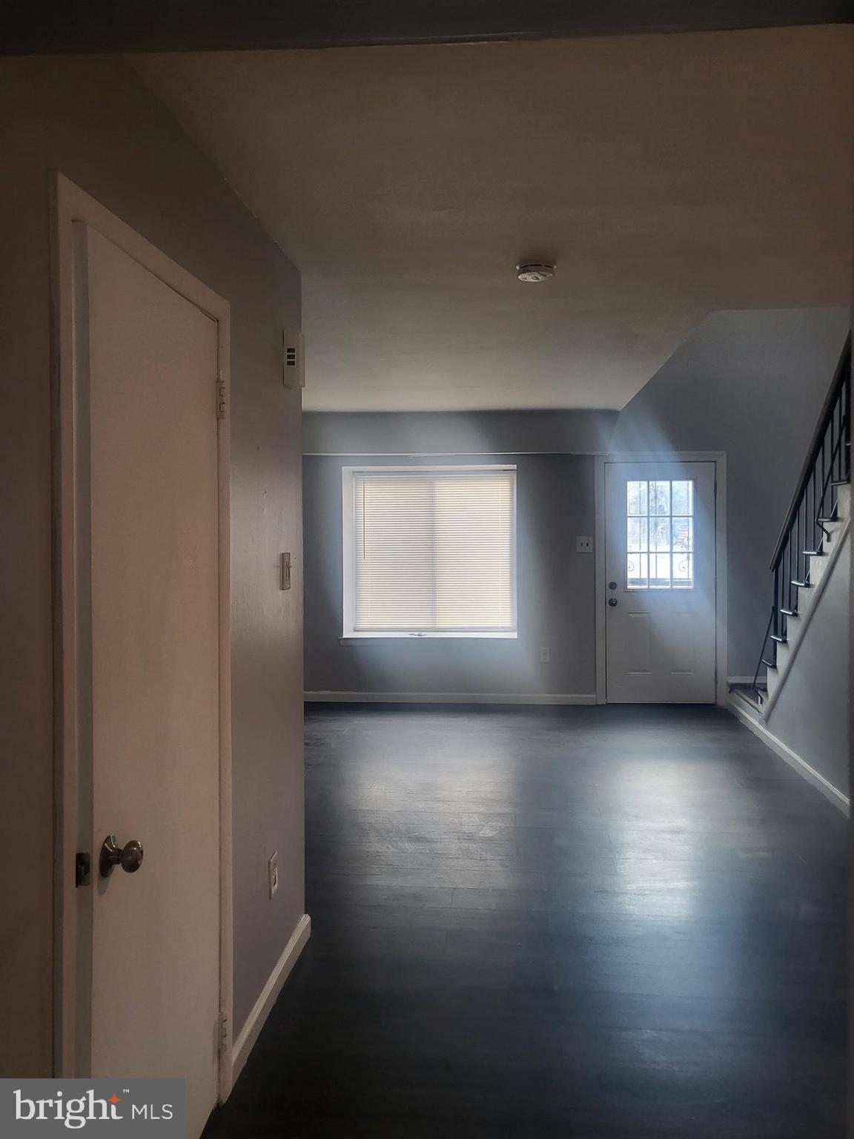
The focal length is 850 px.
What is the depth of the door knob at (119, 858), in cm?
155.2
